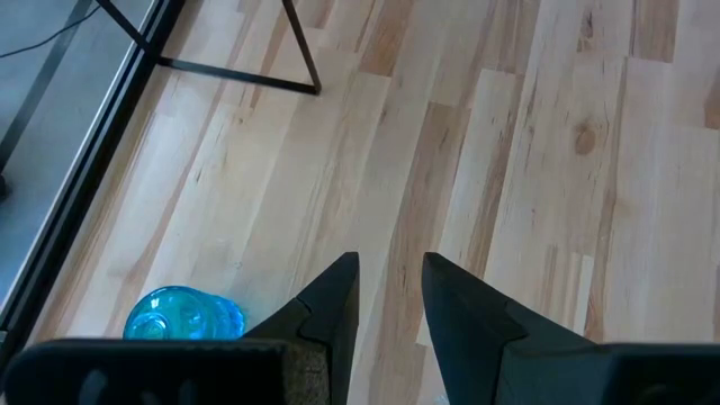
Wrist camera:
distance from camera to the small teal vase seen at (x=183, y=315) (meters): 0.264
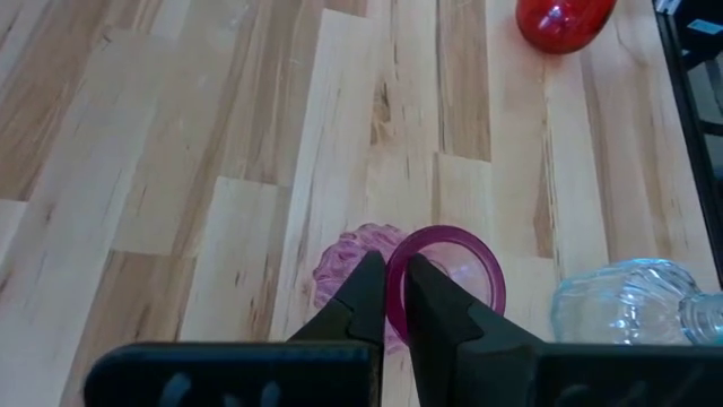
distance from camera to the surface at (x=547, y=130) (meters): 0.279
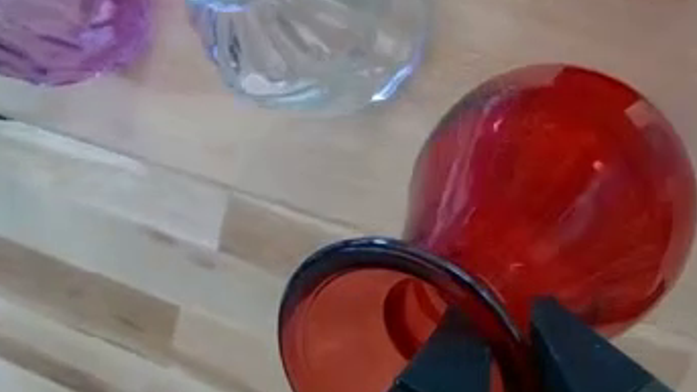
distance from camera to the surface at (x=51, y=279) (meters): 0.493
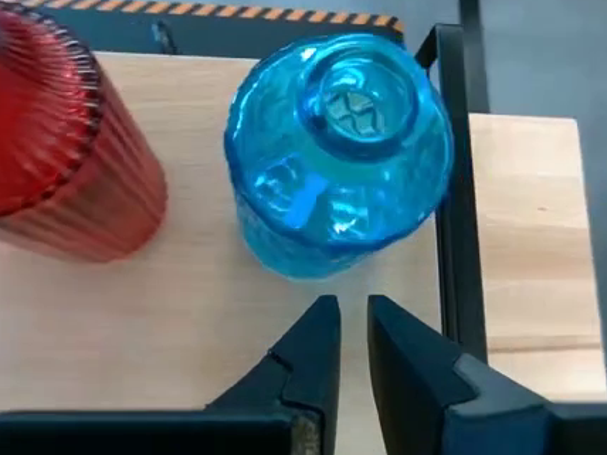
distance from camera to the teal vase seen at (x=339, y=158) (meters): 0.100
